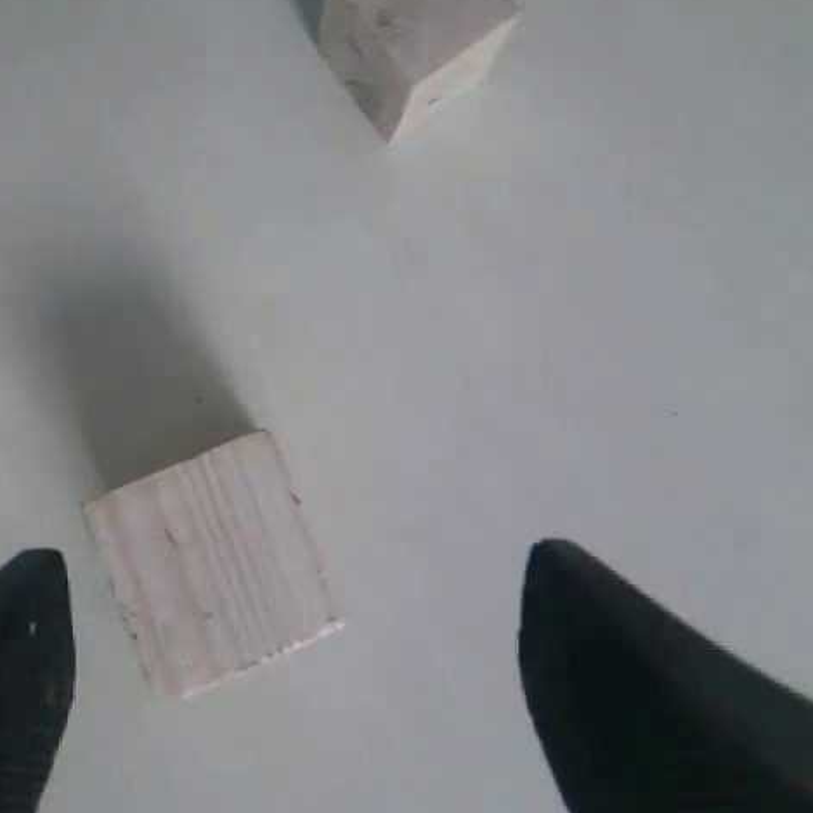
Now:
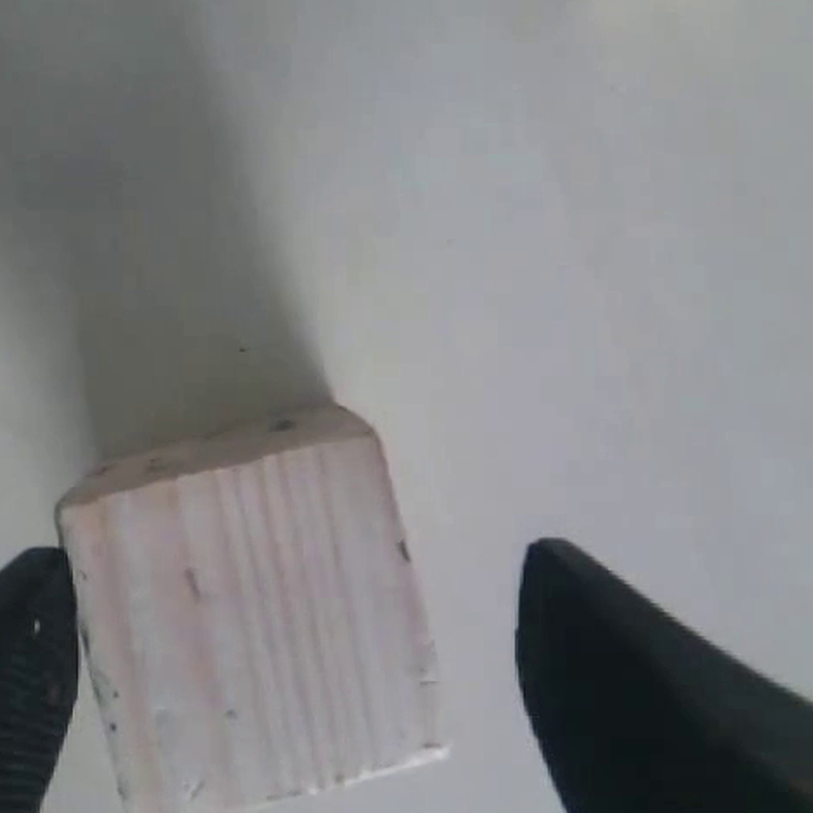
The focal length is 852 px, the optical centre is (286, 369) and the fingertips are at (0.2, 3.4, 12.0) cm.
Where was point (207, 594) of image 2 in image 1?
[180, 543]
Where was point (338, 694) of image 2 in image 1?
[271, 594]
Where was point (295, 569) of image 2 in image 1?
[231, 520]
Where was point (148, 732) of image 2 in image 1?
[157, 634]
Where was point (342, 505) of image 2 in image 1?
[253, 475]
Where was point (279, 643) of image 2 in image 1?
[229, 568]
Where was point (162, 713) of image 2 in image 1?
[164, 621]
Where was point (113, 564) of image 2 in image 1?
[120, 532]
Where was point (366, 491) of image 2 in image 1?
[266, 464]
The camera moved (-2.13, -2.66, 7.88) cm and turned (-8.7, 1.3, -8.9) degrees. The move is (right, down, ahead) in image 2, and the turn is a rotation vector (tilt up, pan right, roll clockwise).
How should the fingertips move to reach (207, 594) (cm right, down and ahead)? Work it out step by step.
In image 1: (180, 543)
Lens distortion: small
With the camera's turn undone = (180, 543) rotated by (8.7, -1.3, 8.9) degrees = (147, 393)
Parallax in y = 393 - 594 = -201 px
Pixels from centre = 393 - 369 = 24 px
Depth = (focal length · move down - pixels from centre · move ahead) / parallax = (852 · (-2.66) - 24 · 7.88) / (-201) = (-2266.32 - 189.12) / (-201) = -2455.44 / (-201) = 12.2 cm
Right of the camera = (x - centre x) · depth / focal length = (207 - 286) · 12.2 / 852 = -1.1 cm
Down from the camera = (y - centre y) · depth / focal length = (594 - 369) · 12.2 / 852 = 3.2 cm
From the fingertips = (right, down, depth) - fingertips = (-1.1, 3.2, 12.2) - (0.2, 3.4, 12.0) = (-1.3, -0.2, 0.2) cm
If I closed now, would that point be between the fingertips? yes
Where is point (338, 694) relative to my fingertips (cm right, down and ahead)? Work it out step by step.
In image 1: (271, 594)
Lens distortion: small
With the camera's turn undone = (271, 594) rotated by (8.7, -1.3, 8.9) degrees = (229, 454)
Parallax in y = 454 - 694 = -240 px
Pixels from centre = 454 - 369 = 85 px
Depth = (focal length · move down - pixels from centre · move ahead) / parallax = (852 · (-2.66) - 85 · 7.88) / (-240) = (-2266.32 - 669.8) / (-240) = -2936.12 / (-240) = 12.2 cm
Right of the camera = (x - centre x) · depth / focal length = (338 - 286) · 12.2 / 852 = 0.7 cm
Down from the camera = (y - centre y) · depth / focal length = (694 - 369) · 12.2 / 852 = 4.7 cm
From the fingertips = (right, down, depth) - fingertips = (0.7, 4.7, 12.2) - (0.2, 3.4, 12.0) = (0.5, 1.3, 0.2) cm
If I closed now, would that point be between the fingertips? maybe
